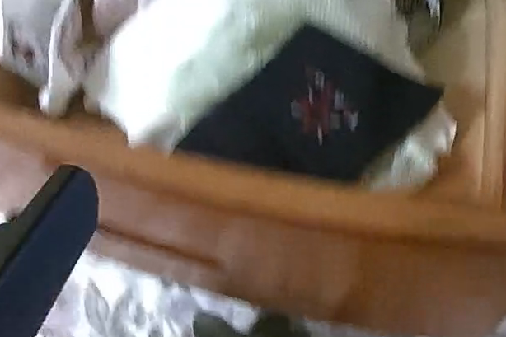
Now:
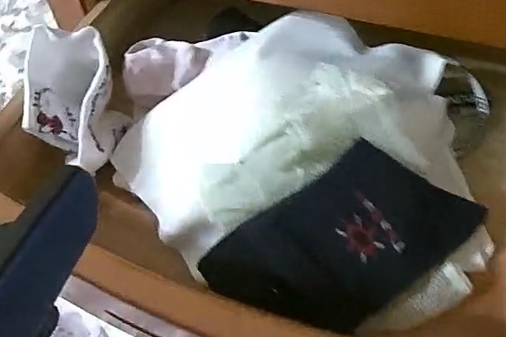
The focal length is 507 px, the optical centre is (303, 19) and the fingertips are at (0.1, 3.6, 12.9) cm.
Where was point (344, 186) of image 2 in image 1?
[294, 66]
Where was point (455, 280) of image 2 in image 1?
[418, 159]
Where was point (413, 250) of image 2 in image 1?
[368, 126]
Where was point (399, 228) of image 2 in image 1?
[352, 103]
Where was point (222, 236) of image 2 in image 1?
[185, 135]
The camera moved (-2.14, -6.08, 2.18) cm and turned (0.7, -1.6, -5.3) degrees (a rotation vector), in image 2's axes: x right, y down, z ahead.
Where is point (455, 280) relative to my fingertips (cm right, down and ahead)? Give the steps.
Match in image 1: (418, 159)
Lens distortion: too large to triangulate
Depth ~ 25.5 cm
Right of the camera ~ 8.8 cm
Down from the camera ~ 15.0 cm
Offset = (right, down, depth) - fingertips = (8.8, 15.0, 25.5) - (0.1, 3.6, 12.9) = (8.7, 11.4, 12.6) cm
Between the fingers? no
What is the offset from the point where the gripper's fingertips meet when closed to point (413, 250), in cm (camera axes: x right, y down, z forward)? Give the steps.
Match in image 1: (368, 126)
Lens distortion: too large to triangulate
Depth ~ 25.5 cm
Right of the camera ~ 6.1 cm
Down from the camera ~ 12.8 cm
Offset = (right, down, depth) - fingertips = (6.1, 12.8, 25.5) - (0.1, 3.6, 12.9) = (6.0, 9.2, 12.6) cm
Between the fingers? no
